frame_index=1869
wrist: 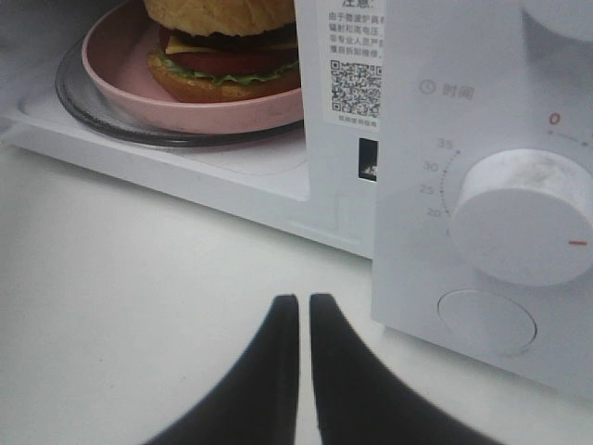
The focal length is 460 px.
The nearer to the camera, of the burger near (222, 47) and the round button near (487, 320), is the round button.
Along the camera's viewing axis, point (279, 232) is 27.6 cm out.
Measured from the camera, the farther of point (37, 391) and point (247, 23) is point (247, 23).
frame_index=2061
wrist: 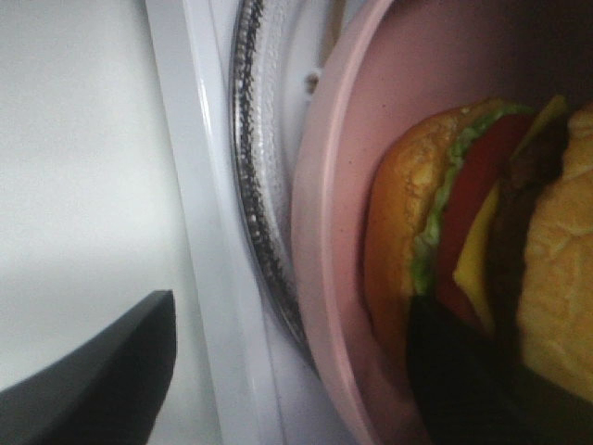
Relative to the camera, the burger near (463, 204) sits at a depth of 12.4 cm.
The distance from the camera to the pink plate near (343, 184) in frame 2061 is 14.0 cm.
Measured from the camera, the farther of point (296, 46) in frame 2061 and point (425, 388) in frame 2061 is point (296, 46) in frame 2061.
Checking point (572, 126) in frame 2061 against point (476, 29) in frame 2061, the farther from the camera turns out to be point (476, 29) in frame 2061.
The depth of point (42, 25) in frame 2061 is 15.2 cm.
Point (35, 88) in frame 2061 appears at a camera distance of 15.0 cm.
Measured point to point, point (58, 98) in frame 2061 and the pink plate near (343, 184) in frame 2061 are 9.8 cm apart.
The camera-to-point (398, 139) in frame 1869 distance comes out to 14.1 cm.
